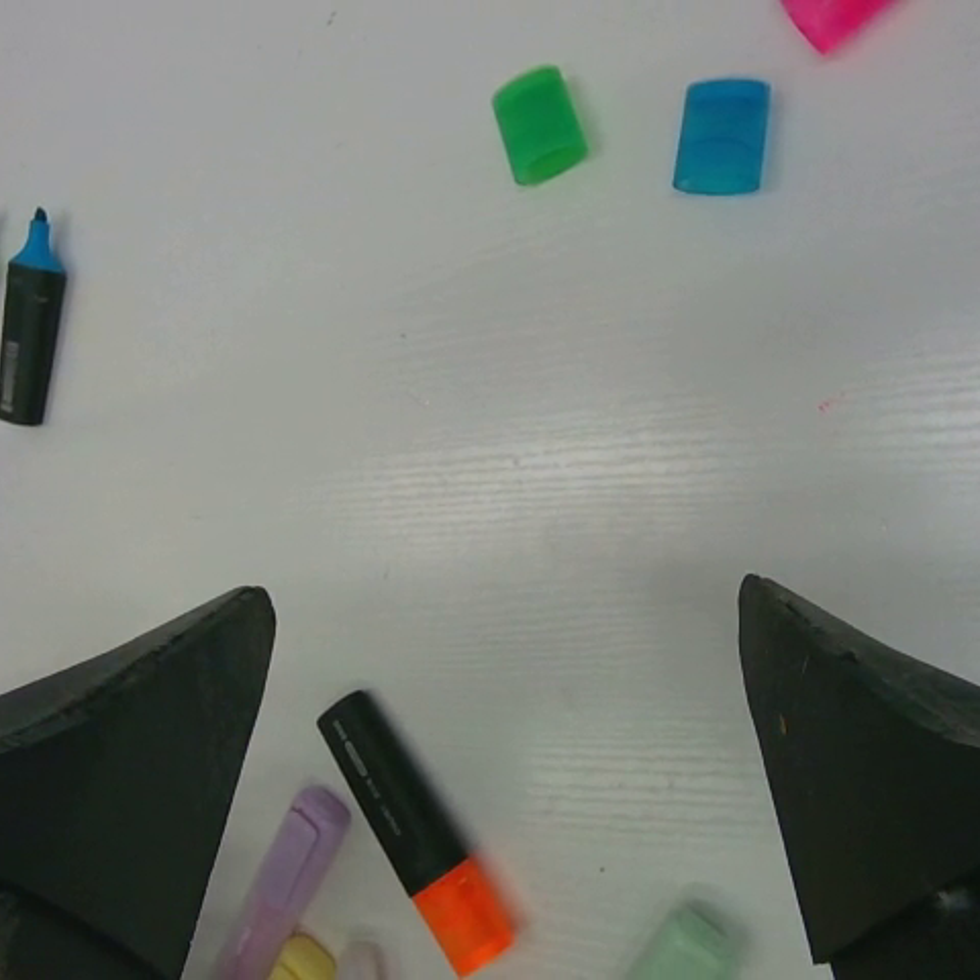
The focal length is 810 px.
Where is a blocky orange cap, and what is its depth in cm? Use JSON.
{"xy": [460, 907], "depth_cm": 27.7}
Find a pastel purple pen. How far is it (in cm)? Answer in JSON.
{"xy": [315, 825], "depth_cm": 30.9}
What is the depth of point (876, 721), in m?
0.090
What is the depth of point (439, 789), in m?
0.296
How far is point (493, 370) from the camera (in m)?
0.286
